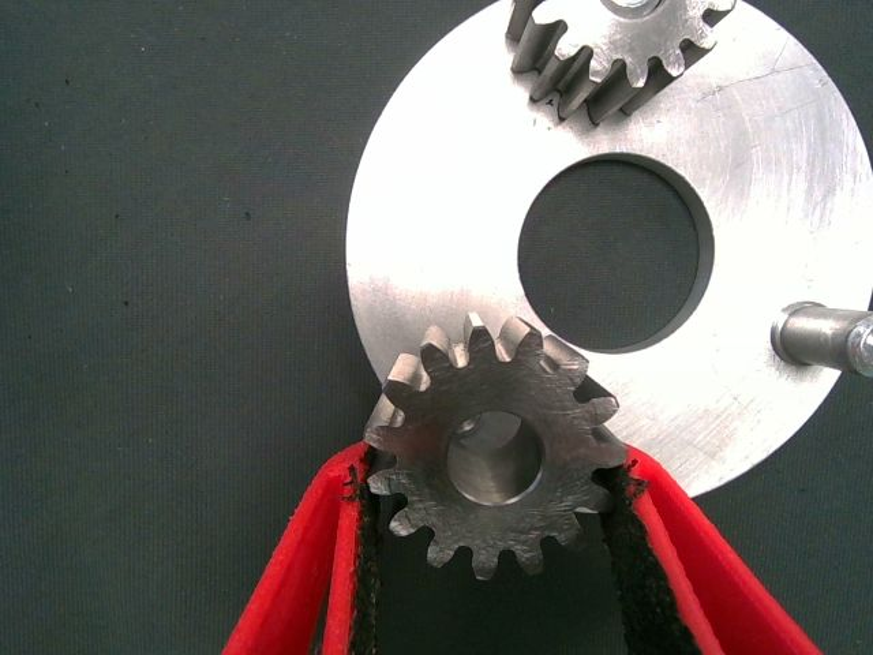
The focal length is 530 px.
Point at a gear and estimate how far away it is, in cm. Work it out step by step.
Position in the image: (495, 487)
Endpoints: (398, 534), (581, 357)
Span in the image = √((581 - 398)² + (534 - 357)²) = 255 px
True span ≈ 4.1 cm
Distance = focal length × true span / span in the image = 530 × 4.1 / 255 = 8.5 cm
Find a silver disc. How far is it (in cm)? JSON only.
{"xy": [753, 135], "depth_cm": 12.9}
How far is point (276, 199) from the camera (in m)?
0.134
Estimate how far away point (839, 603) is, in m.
0.151
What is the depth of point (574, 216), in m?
0.135
